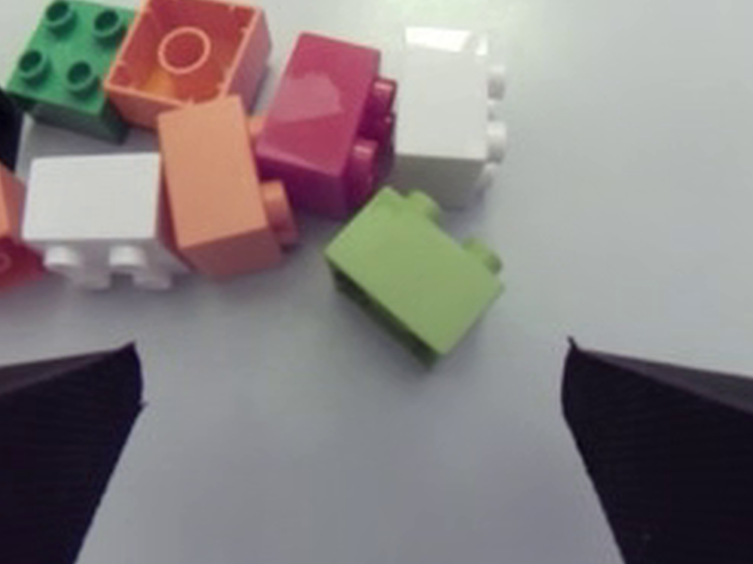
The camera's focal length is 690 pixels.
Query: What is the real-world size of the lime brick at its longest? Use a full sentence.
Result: Tip to tip, the lime brick measures about 0.032 metres.
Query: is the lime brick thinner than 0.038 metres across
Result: yes
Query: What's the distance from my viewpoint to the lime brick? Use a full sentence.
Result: The range from the camera to the lime brick is 0.133 metres.
